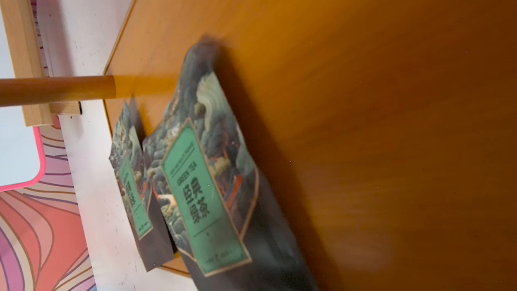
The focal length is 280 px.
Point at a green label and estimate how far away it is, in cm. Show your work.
Position in the image: (220, 252)
Edges: (172, 144), (226, 268)
Apparent span = √((226 - 172)² + (268 - 144)²) = 135 px
Physical span ≈ 5.0 cm
Depth = focal length × physical span / apparent span = 280 × 5.0 / 135 = 10.4 cm
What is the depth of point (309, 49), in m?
0.07
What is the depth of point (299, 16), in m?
0.07
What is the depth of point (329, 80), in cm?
6.3
